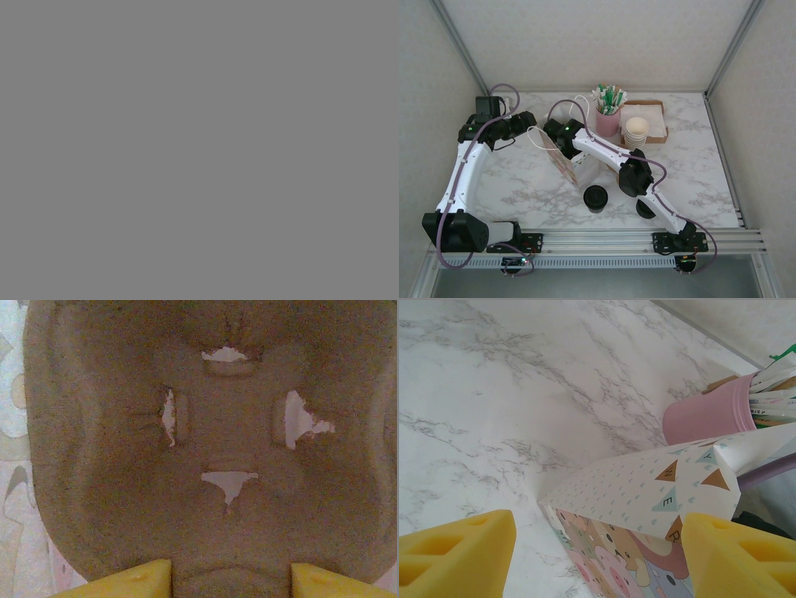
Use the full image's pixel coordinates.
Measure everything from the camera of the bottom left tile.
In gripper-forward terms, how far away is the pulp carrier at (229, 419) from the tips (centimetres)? That'd be 4.9cm.
